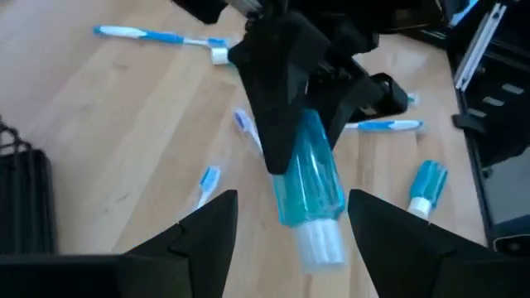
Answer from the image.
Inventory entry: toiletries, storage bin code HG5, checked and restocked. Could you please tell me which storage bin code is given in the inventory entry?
The storage bin code is HG5.
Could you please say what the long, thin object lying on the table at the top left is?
A blue and white toothbrush.
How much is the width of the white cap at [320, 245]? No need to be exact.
21 millimeters
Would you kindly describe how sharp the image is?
Somewhat soft and blurry.
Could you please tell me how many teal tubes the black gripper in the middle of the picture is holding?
It is holding one teal tube.
